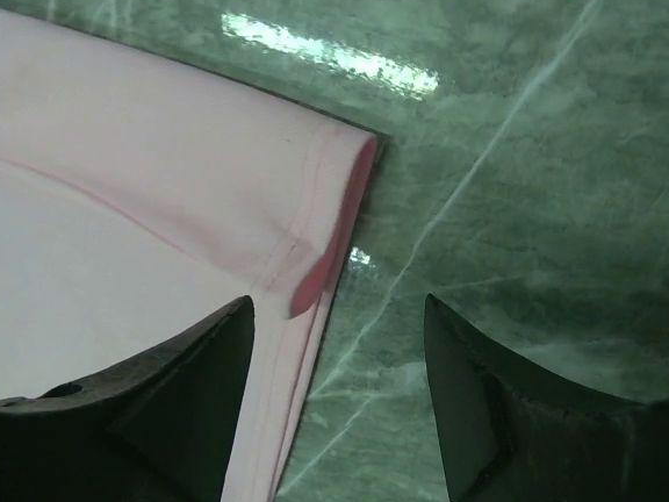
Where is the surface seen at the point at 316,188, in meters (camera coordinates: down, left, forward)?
(-0.024, 0.007, 0.175)

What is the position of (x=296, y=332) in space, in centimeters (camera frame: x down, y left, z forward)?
(3.7, 1.7, 20.7)

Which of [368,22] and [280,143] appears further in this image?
[280,143]

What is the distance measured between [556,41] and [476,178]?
0.048 meters

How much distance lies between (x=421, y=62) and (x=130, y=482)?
0.471 feet

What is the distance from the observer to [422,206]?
0.551 feet

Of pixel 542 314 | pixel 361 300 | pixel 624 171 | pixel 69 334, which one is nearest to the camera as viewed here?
pixel 624 171

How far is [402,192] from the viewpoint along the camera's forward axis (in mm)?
170

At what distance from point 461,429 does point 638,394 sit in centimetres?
10.4

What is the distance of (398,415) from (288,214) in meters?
0.099

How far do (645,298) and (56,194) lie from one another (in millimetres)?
270

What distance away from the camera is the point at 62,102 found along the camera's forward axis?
8.78 inches

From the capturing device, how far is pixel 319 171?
0.172 meters

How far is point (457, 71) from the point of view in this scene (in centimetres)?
15.0

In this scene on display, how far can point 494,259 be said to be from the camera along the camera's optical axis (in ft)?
0.535

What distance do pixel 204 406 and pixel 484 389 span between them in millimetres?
61

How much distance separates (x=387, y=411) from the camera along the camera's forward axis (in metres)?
0.200

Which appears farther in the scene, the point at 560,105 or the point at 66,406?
the point at 560,105

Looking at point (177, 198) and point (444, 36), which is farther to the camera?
point (177, 198)

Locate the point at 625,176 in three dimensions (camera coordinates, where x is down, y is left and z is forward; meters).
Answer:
(-0.024, -0.092, 0.139)

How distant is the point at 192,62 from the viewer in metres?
0.189

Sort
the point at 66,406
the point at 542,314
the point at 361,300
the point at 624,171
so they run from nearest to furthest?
1. the point at 66,406
2. the point at 624,171
3. the point at 542,314
4. the point at 361,300

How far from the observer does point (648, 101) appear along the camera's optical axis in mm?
131
